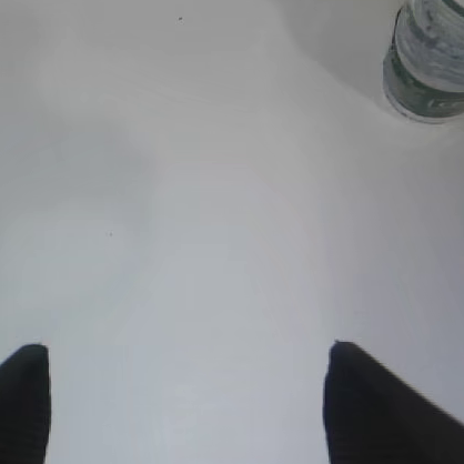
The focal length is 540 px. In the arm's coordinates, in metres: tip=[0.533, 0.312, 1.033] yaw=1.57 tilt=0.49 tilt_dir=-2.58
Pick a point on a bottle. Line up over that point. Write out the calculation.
Bottle: at (460, 40)
Going straight down, the gripper lands at: (286, 302)
Gap right in the picture ~ 0.080 m
Gap up in the picture ~ 0.117 m
Picture right, in the arm's axes = (cos(yaw), sin(yaw)) = (cos(1.57), sin(1.57)) = (0.001, 1.000)
Picture up, in the arm's axes = (-sin(yaw), cos(yaw)) = (-1.000, 0.001)
Move = gap right * picture right + gap up * picture up = 0.080 * (0.001, 1.000) + 0.117 * (-1.000, 0.001) = (-0.117, 0.080) m
New position = tip + move = (0.533, 0.312) + (-0.117, 0.080) = (0.416, 0.392) m
Length of the move = sqrt((-0.117)**2 + 0.080**2) = 0.142 m
Lined up already (within 0.02 m)? 0.142 >= 0.02, so no
